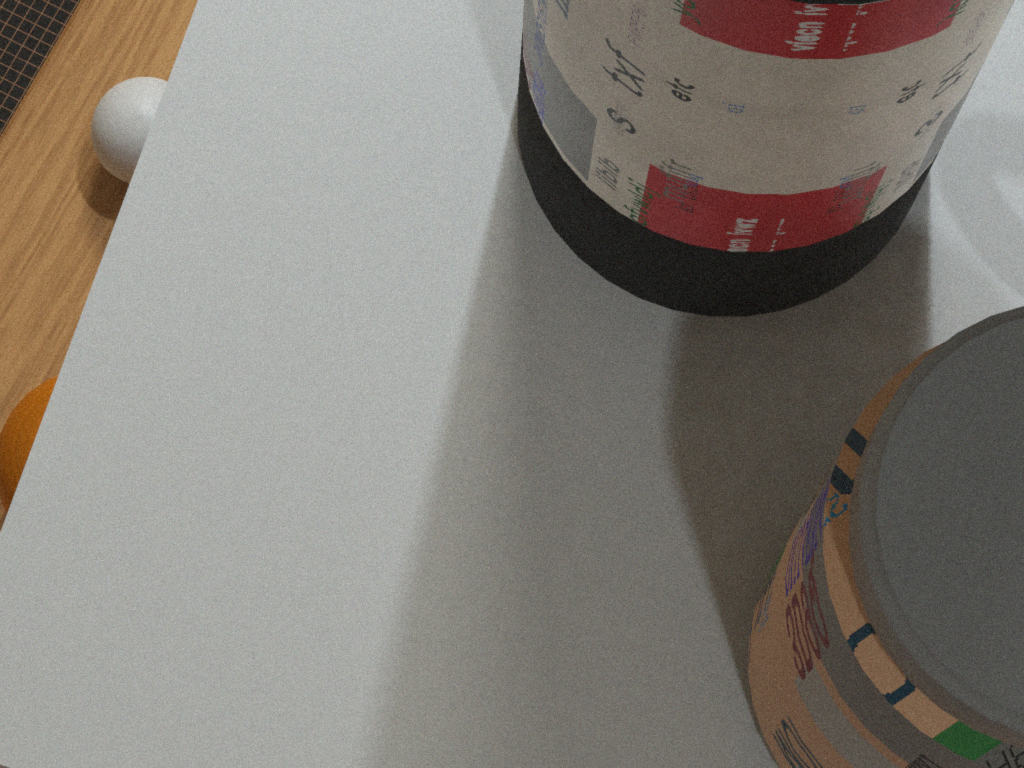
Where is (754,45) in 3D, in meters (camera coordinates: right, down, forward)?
(0.033, -0.046, 0.409)

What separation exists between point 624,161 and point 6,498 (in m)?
0.590

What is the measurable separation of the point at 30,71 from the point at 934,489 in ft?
4.908

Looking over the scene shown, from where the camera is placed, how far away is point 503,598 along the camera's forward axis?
20.59 inches

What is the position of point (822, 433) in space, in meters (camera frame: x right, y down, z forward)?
(0.055, 0.009, 0.532)

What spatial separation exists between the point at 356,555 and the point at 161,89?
1.894 ft

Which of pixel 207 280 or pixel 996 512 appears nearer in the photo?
pixel 996 512

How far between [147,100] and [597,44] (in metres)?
0.648

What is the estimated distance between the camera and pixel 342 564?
0.524 meters

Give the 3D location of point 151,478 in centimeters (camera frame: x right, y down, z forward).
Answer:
(-6.4, 1.7, 52.7)

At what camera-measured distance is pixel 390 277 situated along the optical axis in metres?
0.537

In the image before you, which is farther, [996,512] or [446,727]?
[446,727]

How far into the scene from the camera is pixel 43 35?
1.842 meters

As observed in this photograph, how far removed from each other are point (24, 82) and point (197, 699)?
1360mm

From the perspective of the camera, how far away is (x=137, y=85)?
1.076 meters

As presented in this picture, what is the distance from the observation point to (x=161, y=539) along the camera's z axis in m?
0.524

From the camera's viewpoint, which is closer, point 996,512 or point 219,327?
point 996,512

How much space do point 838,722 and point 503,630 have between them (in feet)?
0.299

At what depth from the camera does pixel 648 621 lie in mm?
523

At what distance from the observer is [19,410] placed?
103.0 cm

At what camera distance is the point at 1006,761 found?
0.406 m
